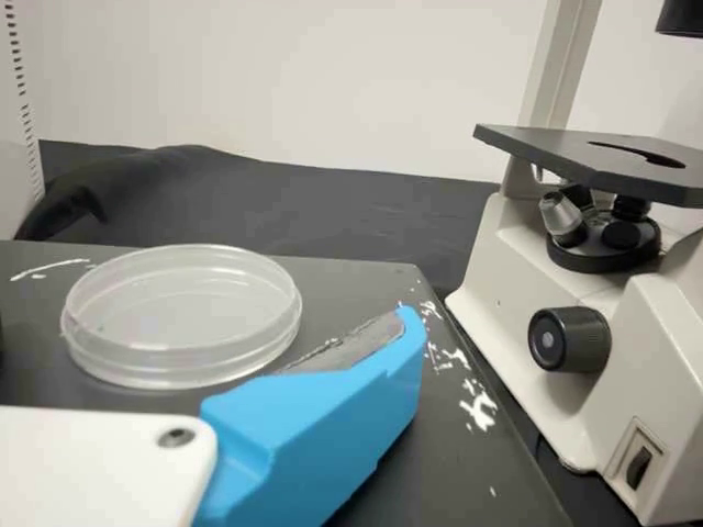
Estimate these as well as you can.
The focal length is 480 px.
### Which of these is closer to the viewer: the spot at (160, 195) or the spot at (526, 429)?
the spot at (526, 429)

### depth from camera for the microscope stage at pixel (599, 155)
Use centimetres. Spell it out.
thirty-five centimetres

### How do the spot at (91, 71) and the spot at (567, 422) compare, which is closer to the camera?
the spot at (567, 422)

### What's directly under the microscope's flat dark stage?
The rotating nosepiece with its objective lenses is under the stage.

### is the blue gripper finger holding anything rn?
No, nothing in its grip

### Say the depth of the spot at (471, 389). Use centimetres. Spell it out.
nineteen centimetres

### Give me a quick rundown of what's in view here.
A clear round plastic dish sits on a scuffed dark work surface, with a white and blue gripper reaching in from the bottom left. A cream-coloured microscope with a dark stage stands on the right. Behind them are dark fabric and a pale wall.

